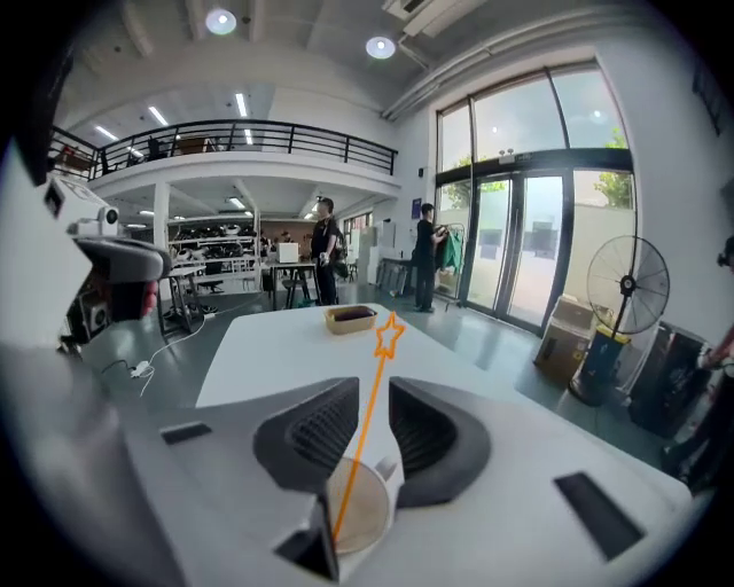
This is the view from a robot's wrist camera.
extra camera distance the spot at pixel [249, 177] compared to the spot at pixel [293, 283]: 46 centimeters
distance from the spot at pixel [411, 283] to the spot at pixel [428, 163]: 285 centimeters
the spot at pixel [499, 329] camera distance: 237 centimeters
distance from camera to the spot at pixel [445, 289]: 378 centimeters
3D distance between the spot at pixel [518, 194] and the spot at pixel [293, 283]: 378 centimeters
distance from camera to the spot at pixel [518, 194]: 211 centimeters
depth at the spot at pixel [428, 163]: 331 centimeters
